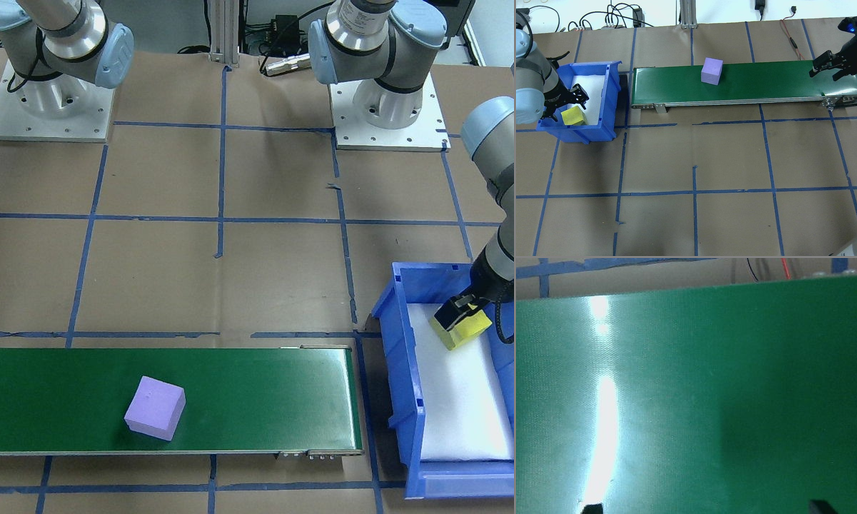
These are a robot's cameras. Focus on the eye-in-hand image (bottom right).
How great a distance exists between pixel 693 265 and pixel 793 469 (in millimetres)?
163

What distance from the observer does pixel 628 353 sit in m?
0.200

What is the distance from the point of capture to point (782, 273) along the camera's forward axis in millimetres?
236

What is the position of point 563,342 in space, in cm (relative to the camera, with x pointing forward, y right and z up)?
(21.3, -7.9, 2.8)

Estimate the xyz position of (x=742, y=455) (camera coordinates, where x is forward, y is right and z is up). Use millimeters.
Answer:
(185, 31, -38)

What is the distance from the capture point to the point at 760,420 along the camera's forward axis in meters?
0.180

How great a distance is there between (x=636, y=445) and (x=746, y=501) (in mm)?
72

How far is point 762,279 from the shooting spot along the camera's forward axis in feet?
0.786

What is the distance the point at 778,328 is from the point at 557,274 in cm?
20.6

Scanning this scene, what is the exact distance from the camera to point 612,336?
20.2 cm

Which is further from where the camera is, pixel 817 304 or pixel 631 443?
pixel 631 443

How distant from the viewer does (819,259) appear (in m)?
0.228

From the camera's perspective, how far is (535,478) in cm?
22.5

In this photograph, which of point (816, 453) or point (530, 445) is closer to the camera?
point (816, 453)

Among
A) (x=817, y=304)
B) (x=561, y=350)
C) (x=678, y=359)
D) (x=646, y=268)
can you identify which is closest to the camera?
(x=817, y=304)

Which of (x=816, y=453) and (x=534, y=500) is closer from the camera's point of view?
(x=816, y=453)

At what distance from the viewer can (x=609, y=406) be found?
20.7cm

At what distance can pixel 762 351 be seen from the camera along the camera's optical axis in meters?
0.177

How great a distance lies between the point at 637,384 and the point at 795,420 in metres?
0.092

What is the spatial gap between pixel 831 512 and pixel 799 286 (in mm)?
105

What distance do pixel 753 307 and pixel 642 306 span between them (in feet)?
0.209

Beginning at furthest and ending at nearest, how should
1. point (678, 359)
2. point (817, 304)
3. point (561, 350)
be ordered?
point (561, 350) → point (678, 359) → point (817, 304)

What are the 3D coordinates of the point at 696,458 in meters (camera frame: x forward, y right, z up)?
(0.192, 0.006, -0.042)
